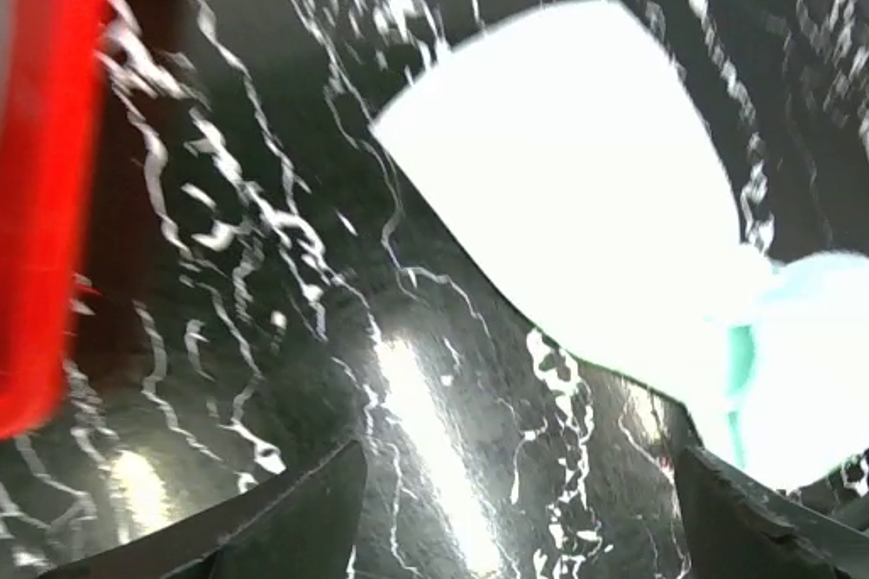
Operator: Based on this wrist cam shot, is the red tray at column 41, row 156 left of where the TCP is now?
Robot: Yep
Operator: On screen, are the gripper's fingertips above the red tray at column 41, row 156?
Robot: Nope
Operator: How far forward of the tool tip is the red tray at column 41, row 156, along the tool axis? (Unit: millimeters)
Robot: 118
